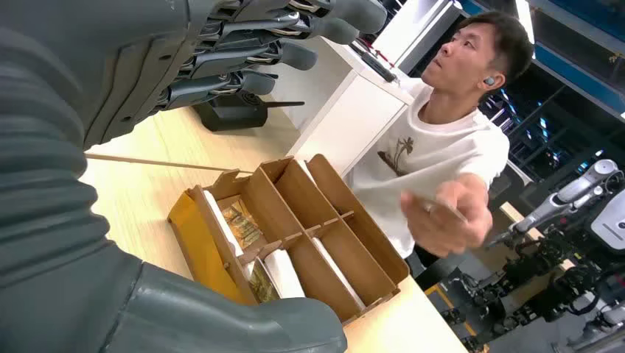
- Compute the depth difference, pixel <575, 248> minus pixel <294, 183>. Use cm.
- Pixel <575, 248> is farther by 124 cm.
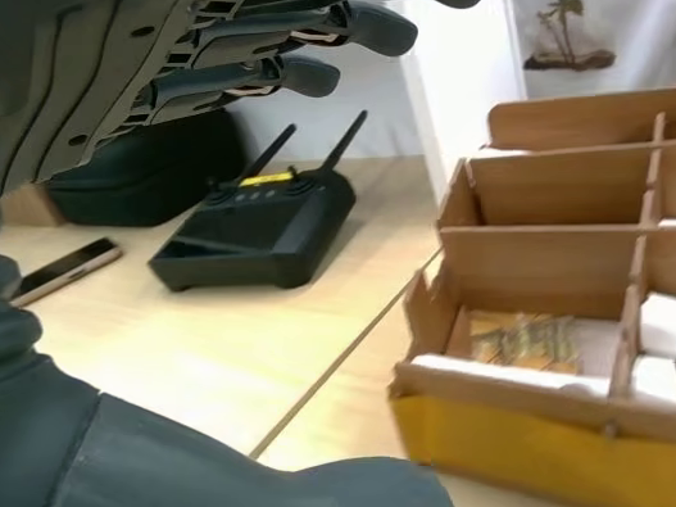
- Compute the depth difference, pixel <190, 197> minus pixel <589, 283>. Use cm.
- Pixel <190, 197> is farther by 55 cm.
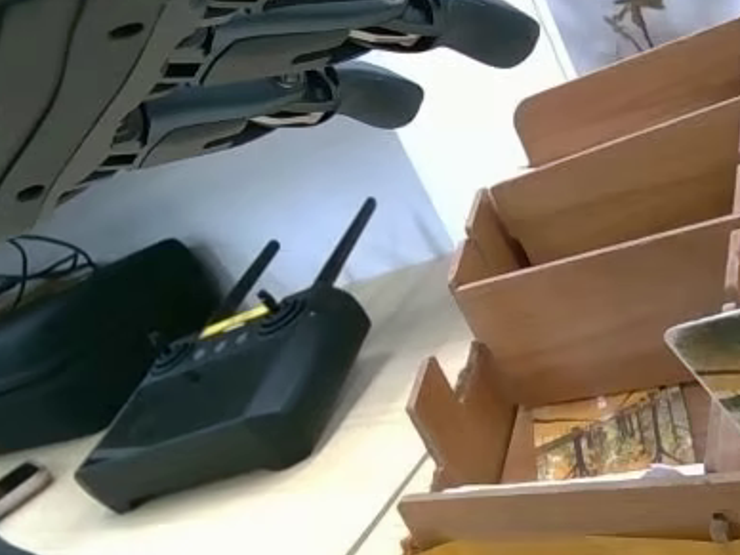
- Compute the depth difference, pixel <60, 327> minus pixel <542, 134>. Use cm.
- Pixel <60, 327> is farther by 46 cm.
